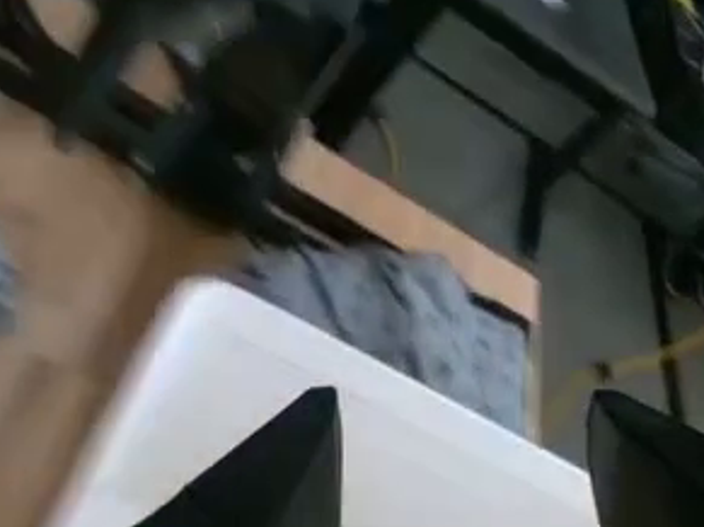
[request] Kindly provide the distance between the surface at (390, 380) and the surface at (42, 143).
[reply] around 42.5 cm
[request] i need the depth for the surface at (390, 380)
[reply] around 41.7 cm
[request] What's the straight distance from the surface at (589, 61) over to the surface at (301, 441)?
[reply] around 119.6 cm
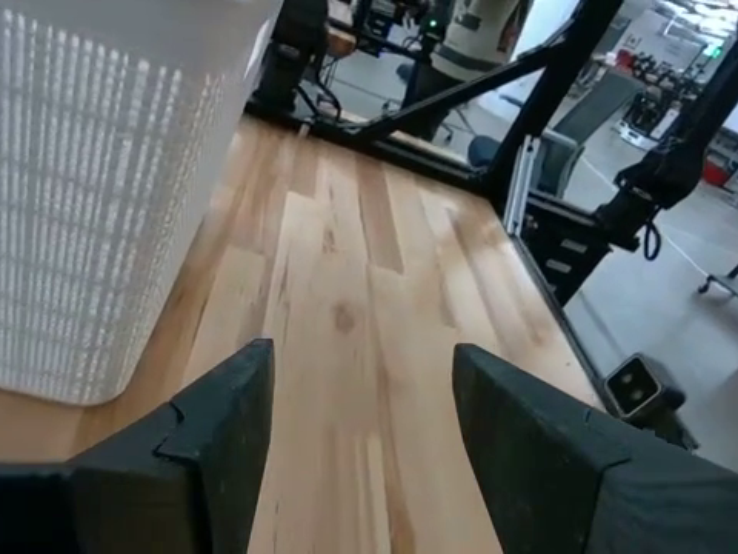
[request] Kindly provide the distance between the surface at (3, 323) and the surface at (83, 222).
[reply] around 7.7 cm
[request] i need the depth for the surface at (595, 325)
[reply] around 289.1 cm
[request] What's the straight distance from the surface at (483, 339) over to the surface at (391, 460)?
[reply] around 19.1 cm
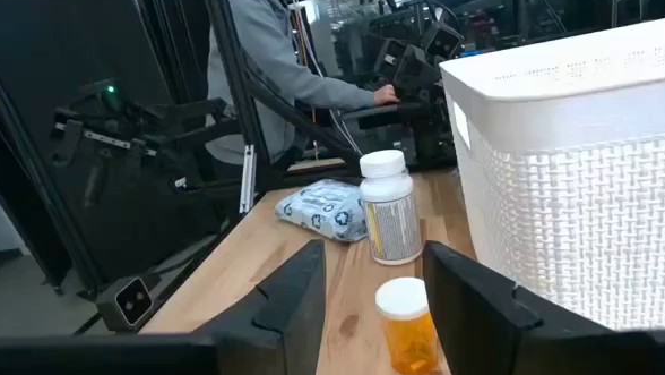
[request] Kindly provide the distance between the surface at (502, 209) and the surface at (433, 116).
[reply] around 54.5 cm
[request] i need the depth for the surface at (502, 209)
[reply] around 18.2 cm
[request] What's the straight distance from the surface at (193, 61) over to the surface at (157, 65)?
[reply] around 32.8 cm
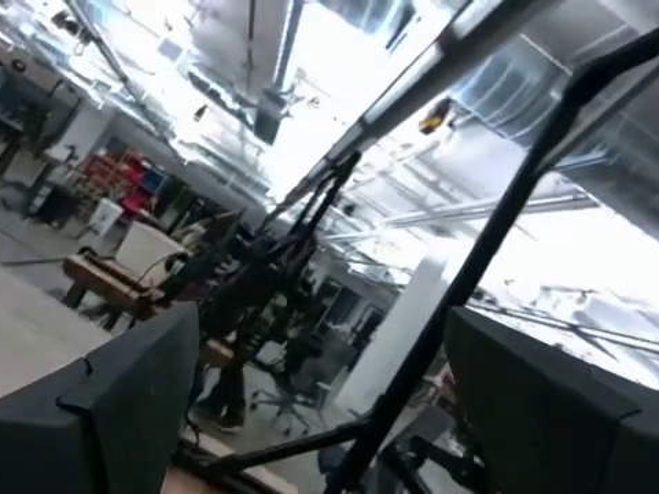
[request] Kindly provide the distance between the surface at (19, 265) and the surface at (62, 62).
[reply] around 244.5 cm
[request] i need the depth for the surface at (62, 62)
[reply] around 463.1 cm
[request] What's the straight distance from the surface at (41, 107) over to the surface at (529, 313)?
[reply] around 579.1 cm
